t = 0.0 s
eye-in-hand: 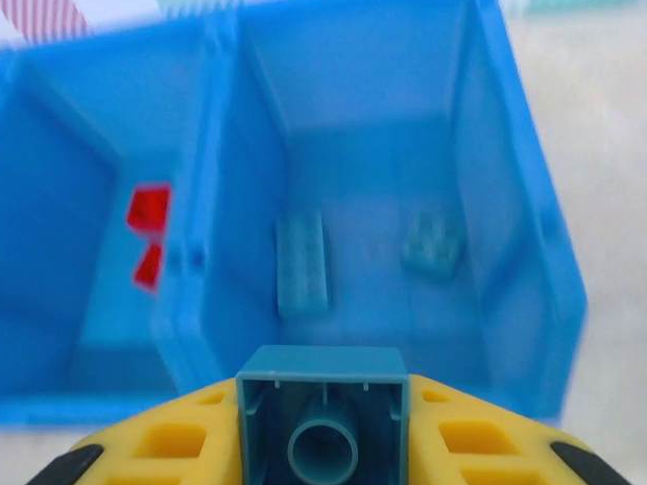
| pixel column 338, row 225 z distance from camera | 11.5 inches |
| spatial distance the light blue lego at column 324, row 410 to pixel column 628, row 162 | 12.0 inches |
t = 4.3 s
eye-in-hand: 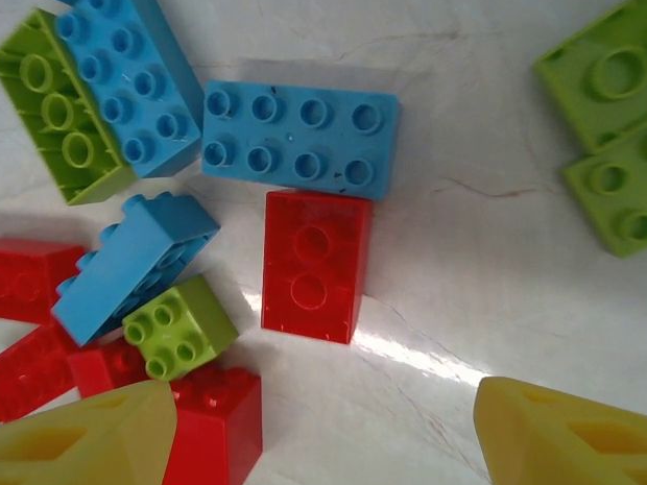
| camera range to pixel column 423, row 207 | 5.6 inches |
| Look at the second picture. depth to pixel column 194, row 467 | 6.0 inches |
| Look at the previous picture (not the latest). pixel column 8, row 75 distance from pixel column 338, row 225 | 9.3 inches |
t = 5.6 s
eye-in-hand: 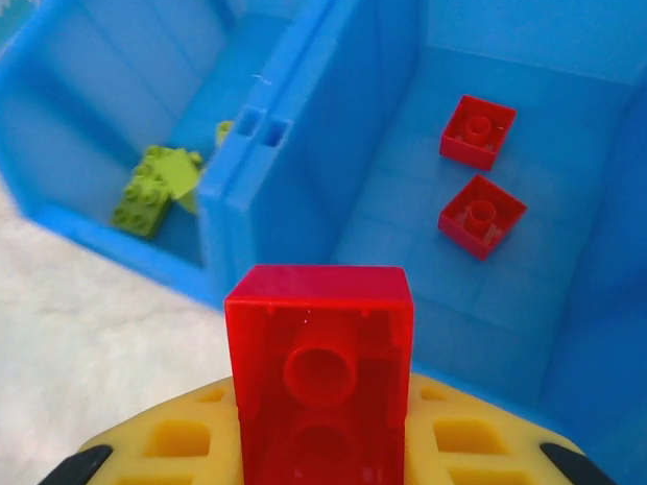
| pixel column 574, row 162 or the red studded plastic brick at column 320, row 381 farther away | Pixel column 574, row 162 |
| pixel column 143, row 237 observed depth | 10.4 inches |
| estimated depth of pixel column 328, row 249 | 9.3 inches |
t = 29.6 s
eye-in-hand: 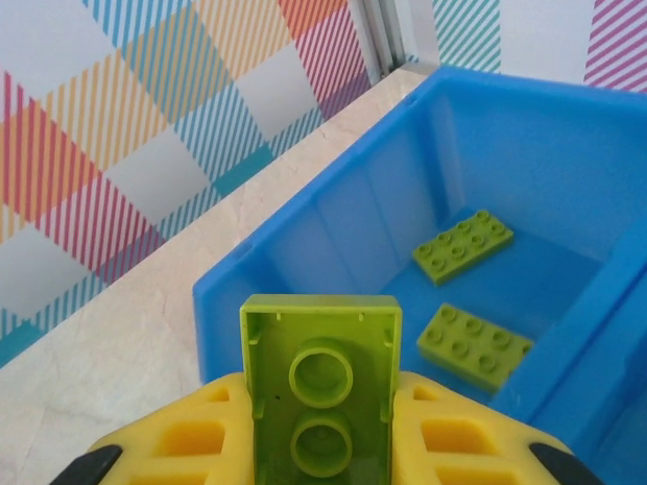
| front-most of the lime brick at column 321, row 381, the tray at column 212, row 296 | The lime brick |
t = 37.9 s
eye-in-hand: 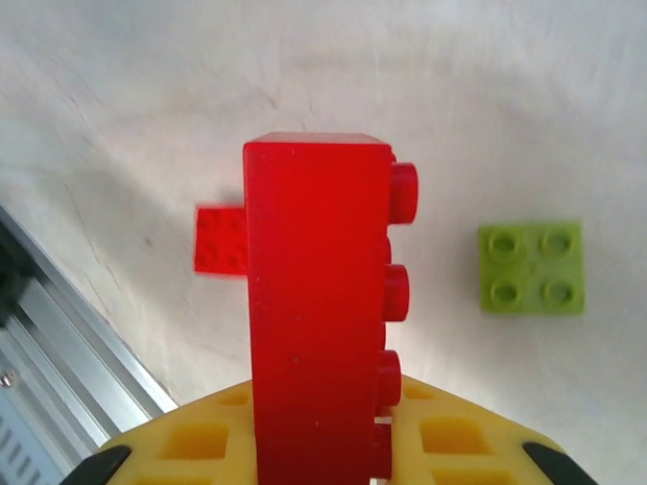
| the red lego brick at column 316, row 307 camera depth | 2.2 inches |
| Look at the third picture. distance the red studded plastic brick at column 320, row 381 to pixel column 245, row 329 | 0.6 inches |
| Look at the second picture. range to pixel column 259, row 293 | 6.5 inches |
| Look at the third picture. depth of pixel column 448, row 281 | 9.0 inches |
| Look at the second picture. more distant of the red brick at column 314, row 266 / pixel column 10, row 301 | Pixel column 10, row 301 |
